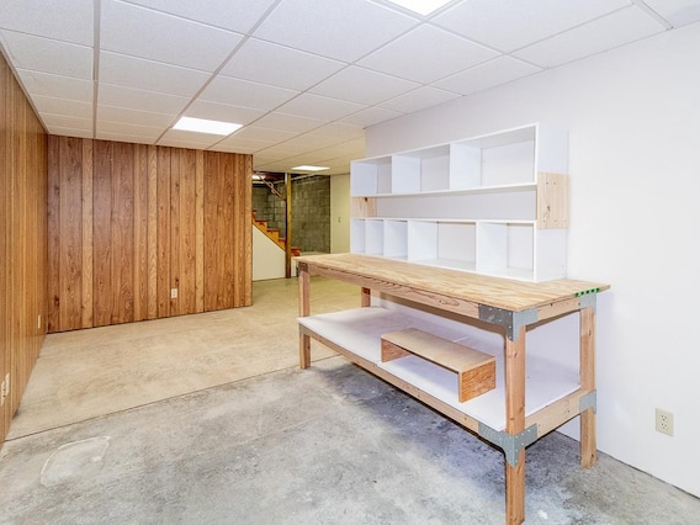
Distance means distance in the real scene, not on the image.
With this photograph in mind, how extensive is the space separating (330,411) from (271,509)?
0.97m

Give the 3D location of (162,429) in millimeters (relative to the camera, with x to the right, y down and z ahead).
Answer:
(-1168, 1040, 2598)

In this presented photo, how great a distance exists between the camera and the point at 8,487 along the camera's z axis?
2.06 m

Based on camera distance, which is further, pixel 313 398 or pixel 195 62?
pixel 313 398

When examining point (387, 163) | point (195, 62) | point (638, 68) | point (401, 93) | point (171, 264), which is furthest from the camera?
point (171, 264)

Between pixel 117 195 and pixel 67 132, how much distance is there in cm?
85

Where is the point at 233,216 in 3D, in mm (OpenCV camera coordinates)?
(-1653, -659, 5907)

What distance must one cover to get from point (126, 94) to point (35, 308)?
7.07 ft

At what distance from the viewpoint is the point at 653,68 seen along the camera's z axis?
1.96 metres

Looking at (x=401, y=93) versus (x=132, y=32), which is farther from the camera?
(x=401, y=93)

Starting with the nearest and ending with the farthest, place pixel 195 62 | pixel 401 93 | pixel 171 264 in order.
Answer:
pixel 195 62 → pixel 401 93 → pixel 171 264

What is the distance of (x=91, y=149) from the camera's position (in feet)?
16.0

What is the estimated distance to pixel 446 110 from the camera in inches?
124

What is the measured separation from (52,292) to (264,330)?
2424mm

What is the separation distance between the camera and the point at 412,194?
3095 millimetres

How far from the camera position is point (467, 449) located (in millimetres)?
2317

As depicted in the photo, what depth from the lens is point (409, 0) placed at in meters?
1.71

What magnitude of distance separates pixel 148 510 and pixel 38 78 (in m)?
2.74

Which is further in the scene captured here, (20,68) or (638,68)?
(20,68)

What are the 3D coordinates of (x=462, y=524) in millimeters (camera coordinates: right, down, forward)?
(484, 1120, 1741)

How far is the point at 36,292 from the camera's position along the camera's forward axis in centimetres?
389

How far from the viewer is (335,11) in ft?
5.94

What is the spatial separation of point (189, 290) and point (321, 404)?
3428mm
